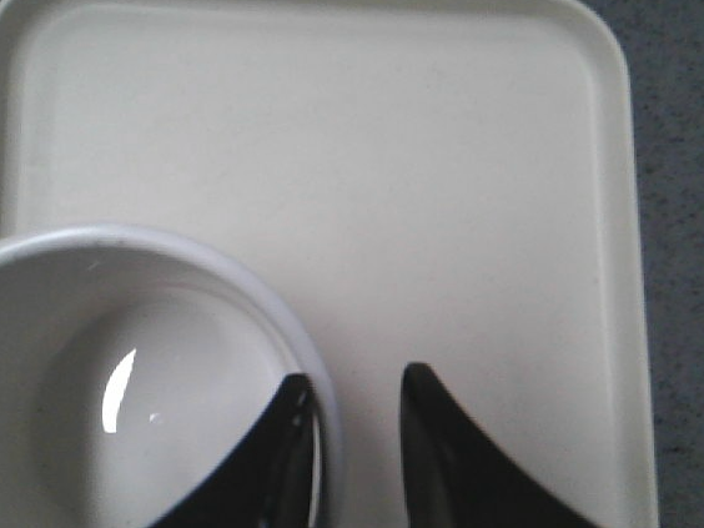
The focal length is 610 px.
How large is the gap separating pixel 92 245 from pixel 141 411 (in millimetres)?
80

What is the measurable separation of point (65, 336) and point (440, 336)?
0.391 feet

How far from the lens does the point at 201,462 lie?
191mm

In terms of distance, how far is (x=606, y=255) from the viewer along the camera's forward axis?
0.742ft

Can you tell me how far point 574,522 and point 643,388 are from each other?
0.540 ft

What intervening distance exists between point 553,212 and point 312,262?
3.59 inches

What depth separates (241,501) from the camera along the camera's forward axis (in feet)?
0.24

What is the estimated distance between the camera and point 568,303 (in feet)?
0.73

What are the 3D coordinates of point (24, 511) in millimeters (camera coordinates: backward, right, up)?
(-161, -84, -64)

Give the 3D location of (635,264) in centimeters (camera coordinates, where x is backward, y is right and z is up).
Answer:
(-21.9, 10.1, 0.0)

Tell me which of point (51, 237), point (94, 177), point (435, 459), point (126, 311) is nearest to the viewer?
point (435, 459)

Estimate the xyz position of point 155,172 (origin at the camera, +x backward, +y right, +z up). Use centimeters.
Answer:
(-20.9, -6.7, 3.1)

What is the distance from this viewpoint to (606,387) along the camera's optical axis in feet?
0.73

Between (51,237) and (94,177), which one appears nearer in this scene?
(51,237)

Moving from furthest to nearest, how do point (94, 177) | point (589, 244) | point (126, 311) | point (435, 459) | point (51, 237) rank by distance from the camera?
point (589, 244)
point (94, 177)
point (126, 311)
point (51, 237)
point (435, 459)

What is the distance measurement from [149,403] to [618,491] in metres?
0.16

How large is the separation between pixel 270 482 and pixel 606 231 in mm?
185

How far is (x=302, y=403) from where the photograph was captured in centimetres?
10.0

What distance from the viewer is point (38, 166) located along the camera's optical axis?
0.667 ft

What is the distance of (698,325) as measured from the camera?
0.23 metres

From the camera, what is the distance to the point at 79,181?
205 millimetres

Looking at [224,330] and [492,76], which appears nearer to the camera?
[224,330]

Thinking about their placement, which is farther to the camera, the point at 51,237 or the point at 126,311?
the point at 126,311
